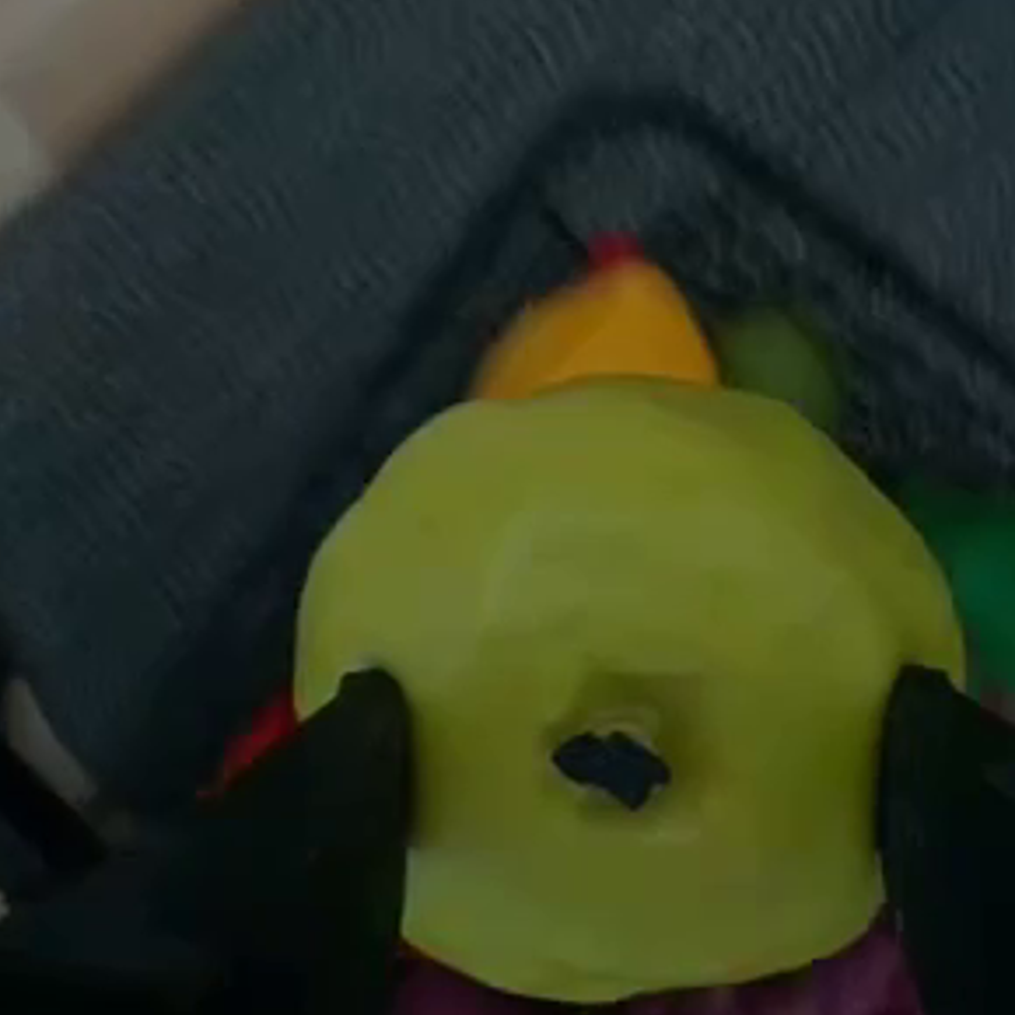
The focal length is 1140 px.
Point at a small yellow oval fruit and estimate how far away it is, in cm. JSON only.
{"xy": [607, 327], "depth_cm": 23.8}
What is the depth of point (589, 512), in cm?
10.1
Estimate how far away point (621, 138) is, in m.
0.308
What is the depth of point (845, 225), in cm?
31.7
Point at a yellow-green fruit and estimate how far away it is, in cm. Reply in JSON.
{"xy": [621, 561], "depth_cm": 9.9}
